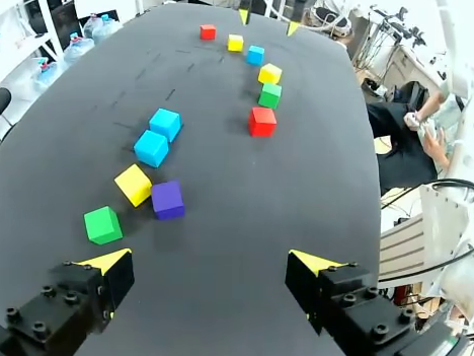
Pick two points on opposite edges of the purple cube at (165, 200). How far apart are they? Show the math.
Real span: about 3.0 cm
Edge pixels: (153, 203), (182, 197)
Span in the image = sqrt((182 - 153)^2 + (203 - 197)^2) = 30 px
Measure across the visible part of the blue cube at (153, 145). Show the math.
Real span: about 3.8 cm
Edge pixels: (143, 161), (160, 135)
Span in the image = sqrt((160 - 143)^2 + (161 - 135)^2) = 31 px
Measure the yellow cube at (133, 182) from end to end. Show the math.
Real span: about 3.7 cm
Edge pixels: (125, 171), (145, 198)
Span in the image = sqrt((145 - 125)^2 + (198 - 171)^2) = 34 px
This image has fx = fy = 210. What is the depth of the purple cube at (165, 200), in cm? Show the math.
Distance = focal length * real span / span in the image = 210 * 3.0 / 30 = 21.0 cm
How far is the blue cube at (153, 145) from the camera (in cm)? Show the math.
Distance = focal length * real span / span in the image = 210 * 3.8 / 31 = 25.7 cm
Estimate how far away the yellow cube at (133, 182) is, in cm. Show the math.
Distance = focal length * real span / span in the image = 210 * 3.7 / 34 = 22.9 cm
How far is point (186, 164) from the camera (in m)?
0.269
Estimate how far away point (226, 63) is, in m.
0.391
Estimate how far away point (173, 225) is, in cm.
23.0
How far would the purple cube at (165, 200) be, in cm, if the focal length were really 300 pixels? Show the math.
Distance = focal length * real span / span in the image = 300 * 3.0 / 30 = 30.0 cm
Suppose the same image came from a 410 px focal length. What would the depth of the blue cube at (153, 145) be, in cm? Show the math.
Distance = focal length * real span / span in the image = 410 * 3.8 / 31 = 50.3 cm
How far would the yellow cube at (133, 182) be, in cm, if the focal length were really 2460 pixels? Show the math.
Distance = focal length * real span / span in the image = 2460 * 3.7 / 34 = 267.7 cm
